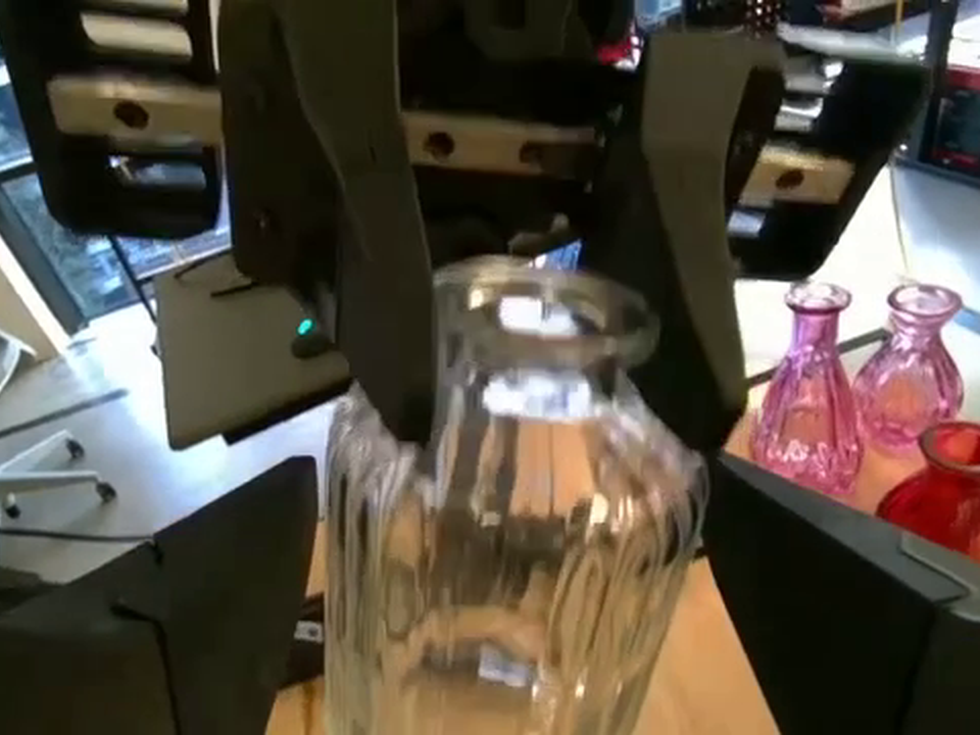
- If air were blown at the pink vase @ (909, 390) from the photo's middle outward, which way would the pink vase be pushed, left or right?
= right
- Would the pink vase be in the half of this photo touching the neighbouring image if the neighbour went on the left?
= no
